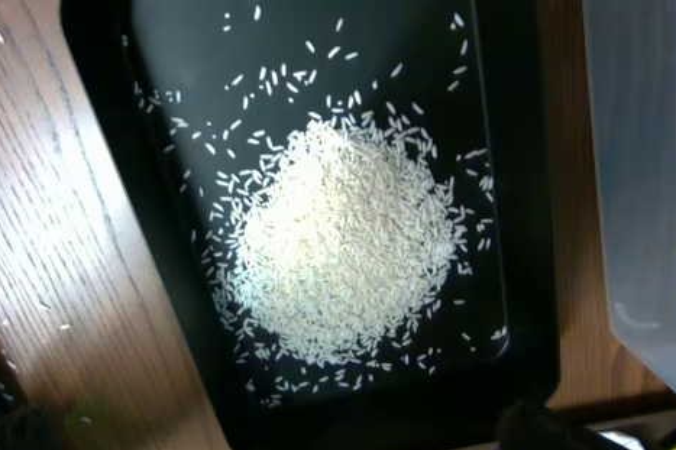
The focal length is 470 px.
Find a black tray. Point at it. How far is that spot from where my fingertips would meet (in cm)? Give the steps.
Where the fingertips would meet: pixel (268, 428), depth ≈ 9.5 cm
Black tray: pixel (152, 44), depth ≈ 22.6 cm
Forward = object depth - fingertip depth = 22.6 - 9.5 = 13.1 cm
Right of the fingertips ≈ -5.7 cm
Down from the fingertips ≈ -13.9 cm
Distance = sqrt(forward^2 + right^2 + down^2) = sqrt(13.1^2 + (-5.7)^2 + (-13.9)^2) = 19.9 cm
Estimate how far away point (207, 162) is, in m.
0.25
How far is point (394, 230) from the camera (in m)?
0.26
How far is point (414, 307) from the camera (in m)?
0.28
